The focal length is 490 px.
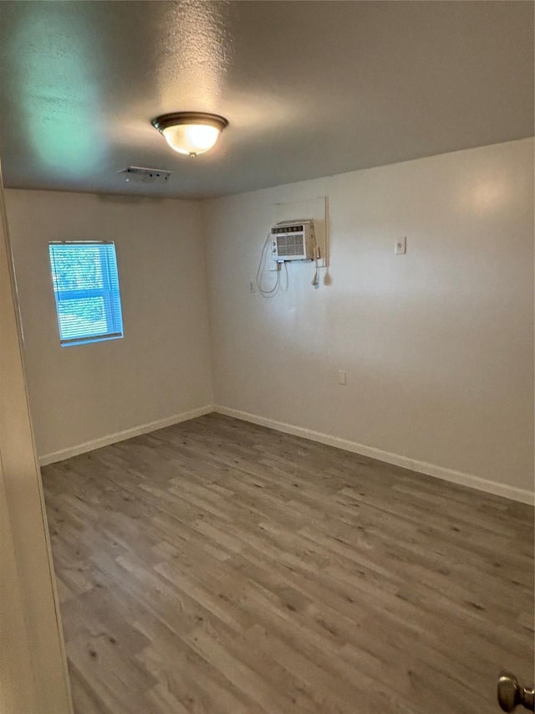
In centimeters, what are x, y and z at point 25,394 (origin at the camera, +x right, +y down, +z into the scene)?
(-38, 6, 77)

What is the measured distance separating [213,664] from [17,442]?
172 centimetres

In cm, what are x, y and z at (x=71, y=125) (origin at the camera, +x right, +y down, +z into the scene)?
(-88, -104, 221)

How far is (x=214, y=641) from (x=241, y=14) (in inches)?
91.1

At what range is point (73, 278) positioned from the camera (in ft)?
14.0

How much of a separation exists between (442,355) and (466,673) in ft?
6.67

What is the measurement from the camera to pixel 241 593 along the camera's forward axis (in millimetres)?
2451

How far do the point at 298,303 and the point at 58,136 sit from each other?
2.45m

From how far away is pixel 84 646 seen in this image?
2.15m

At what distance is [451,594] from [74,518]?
235 centimetres

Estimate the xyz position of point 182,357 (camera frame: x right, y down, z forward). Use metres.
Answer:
(-0.88, 0.00, 5.12)

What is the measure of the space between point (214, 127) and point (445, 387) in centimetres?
233

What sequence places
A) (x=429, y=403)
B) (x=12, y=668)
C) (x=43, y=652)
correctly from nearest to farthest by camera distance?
(x=12, y=668) → (x=43, y=652) → (x=429, y=403)

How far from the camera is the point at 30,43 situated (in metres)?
1.42

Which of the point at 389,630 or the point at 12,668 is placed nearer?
the point at 12,668

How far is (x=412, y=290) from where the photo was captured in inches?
140

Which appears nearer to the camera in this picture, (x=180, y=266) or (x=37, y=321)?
(x=37, y=321)

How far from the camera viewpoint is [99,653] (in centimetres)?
211

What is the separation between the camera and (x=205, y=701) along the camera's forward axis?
1.86 metres

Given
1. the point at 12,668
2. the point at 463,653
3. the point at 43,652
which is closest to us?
the point at 12,668

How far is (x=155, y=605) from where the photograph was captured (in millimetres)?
2393

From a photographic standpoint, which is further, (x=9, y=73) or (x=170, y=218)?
(x=170, y=218)

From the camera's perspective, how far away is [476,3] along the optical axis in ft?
4.34
